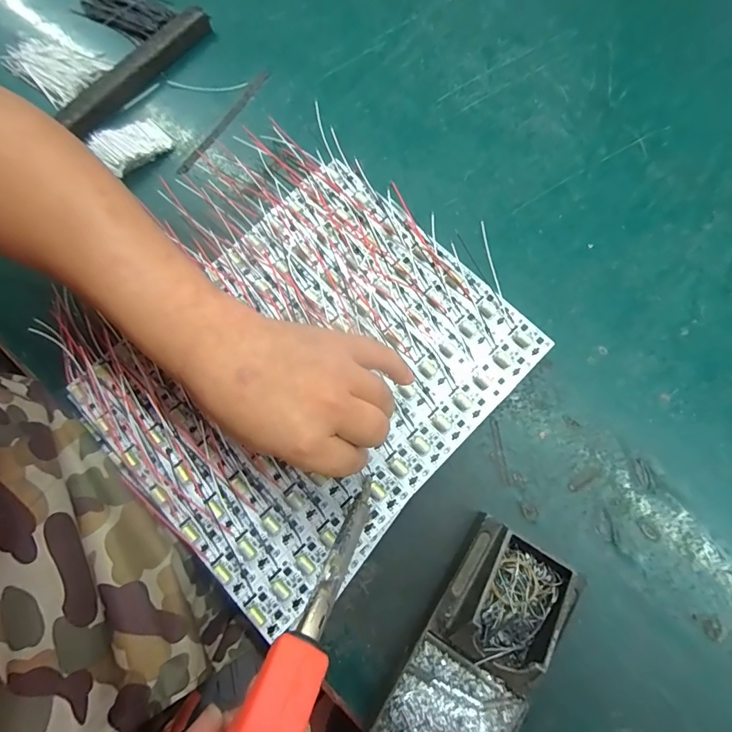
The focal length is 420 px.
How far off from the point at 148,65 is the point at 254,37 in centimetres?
11.3

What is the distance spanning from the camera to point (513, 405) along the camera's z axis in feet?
1.068

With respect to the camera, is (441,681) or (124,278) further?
(441,681)

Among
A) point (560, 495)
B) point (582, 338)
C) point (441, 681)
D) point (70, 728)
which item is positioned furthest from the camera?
point (582, 338)

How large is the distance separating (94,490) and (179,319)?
0.536 ft

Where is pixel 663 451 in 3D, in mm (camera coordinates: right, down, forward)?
(225, 64, 313)

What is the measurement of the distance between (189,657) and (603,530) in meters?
0.297

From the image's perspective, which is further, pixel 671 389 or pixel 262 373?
pixel 671 389

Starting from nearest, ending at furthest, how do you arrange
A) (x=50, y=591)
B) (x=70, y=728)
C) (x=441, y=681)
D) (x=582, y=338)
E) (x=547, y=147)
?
(x=70, y=728)
(x=50, y=591)
(x=441, y=681)
(x=582, y=338)
(x=547, y=147)

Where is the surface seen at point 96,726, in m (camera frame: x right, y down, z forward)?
(-0.143, 0.191, 0.220)

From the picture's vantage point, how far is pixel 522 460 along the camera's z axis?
31.5 centimetres

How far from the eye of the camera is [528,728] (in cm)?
27.4

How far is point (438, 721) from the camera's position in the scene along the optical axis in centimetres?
26.0

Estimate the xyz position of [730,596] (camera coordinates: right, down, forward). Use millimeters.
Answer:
(250, 158, 285)

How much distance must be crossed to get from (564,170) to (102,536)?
0.479 metres

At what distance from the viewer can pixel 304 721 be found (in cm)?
17.9

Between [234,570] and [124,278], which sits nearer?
[124,278]

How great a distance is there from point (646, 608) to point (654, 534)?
50mm

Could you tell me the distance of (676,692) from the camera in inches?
10.82

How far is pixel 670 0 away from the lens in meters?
0.444

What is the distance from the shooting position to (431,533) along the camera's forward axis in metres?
0.305

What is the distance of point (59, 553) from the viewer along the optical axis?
0.798ft

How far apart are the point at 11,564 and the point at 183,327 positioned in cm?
15.0
